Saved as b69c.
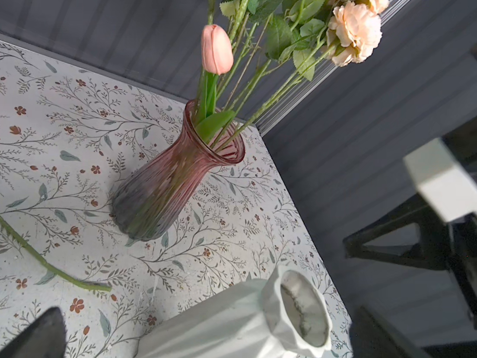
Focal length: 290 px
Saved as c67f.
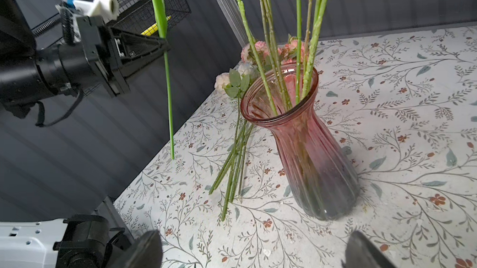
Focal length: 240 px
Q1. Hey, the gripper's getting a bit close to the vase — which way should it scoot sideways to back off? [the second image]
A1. left

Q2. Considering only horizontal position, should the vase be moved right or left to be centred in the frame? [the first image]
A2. right

